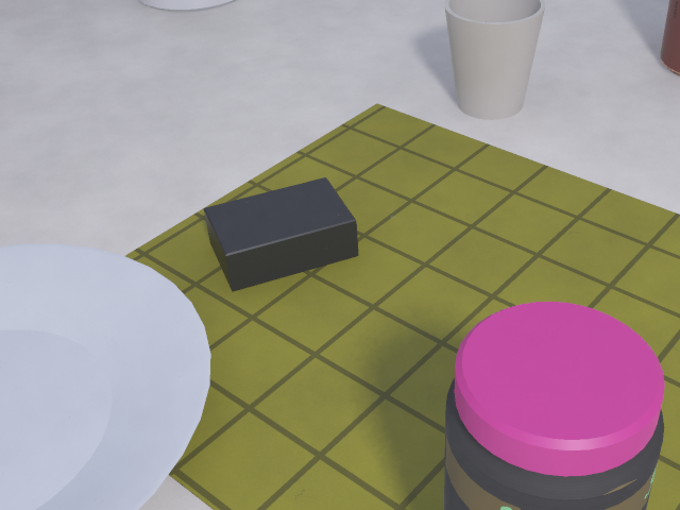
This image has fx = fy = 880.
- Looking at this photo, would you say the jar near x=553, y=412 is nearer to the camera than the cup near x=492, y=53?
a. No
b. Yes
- b
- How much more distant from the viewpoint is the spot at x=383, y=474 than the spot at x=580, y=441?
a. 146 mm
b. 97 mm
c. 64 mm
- a
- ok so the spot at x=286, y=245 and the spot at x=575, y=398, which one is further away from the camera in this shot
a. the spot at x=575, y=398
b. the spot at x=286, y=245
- b
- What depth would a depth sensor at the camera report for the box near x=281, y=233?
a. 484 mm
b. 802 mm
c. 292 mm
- a
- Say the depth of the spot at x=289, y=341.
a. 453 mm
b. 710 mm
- a
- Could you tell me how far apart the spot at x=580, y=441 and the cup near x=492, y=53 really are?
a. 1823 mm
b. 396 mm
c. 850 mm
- b
